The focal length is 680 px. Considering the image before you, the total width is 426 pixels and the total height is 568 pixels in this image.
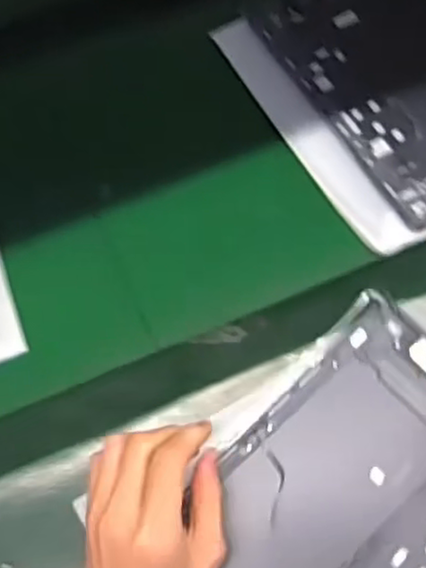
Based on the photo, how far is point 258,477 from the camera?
44.5 centimetres

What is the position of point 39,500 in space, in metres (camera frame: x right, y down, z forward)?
(-0.116, 0.145, 0.444)

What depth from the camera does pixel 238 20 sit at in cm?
63.8

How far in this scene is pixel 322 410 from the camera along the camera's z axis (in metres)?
0.45

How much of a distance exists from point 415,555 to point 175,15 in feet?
1.64

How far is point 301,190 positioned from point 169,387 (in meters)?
0.19

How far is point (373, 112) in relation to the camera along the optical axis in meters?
0.59

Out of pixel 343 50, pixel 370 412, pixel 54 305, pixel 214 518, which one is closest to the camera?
pixel 214 518

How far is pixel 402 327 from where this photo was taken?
18.27 inches

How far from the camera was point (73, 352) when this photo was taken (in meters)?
0.50

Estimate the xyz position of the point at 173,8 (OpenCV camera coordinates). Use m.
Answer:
(-0.036, -0.247, 0.656)

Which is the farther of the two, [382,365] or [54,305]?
[54,305]

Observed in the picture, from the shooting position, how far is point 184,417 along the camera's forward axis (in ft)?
1.53

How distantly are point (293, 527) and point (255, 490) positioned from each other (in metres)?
0.03

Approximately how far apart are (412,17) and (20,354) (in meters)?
0.44

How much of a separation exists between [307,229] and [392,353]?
130mm

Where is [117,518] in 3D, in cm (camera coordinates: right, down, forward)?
(-5.4, 13.1, 36.8)

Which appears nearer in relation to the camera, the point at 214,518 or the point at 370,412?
the point at 214,518

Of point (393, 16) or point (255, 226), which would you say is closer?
point (255, 226)

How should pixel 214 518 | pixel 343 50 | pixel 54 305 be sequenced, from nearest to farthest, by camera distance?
pixel 214 518 < pixel 54 305 < pixel 343 50

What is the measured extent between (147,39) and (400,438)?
0.42m

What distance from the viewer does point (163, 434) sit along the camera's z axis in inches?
15.30

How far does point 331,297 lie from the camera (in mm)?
511
